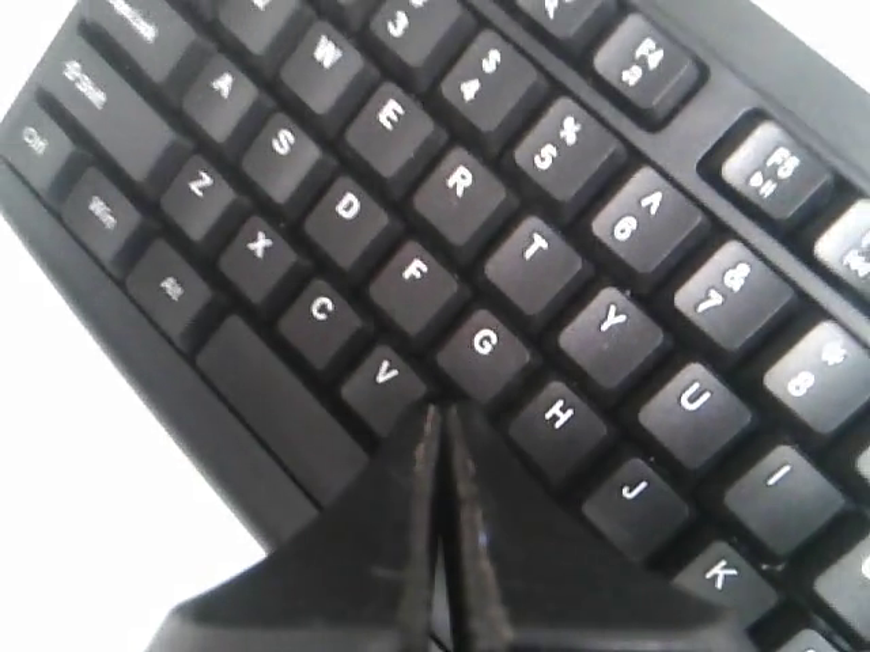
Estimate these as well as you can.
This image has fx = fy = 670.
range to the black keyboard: 6 in
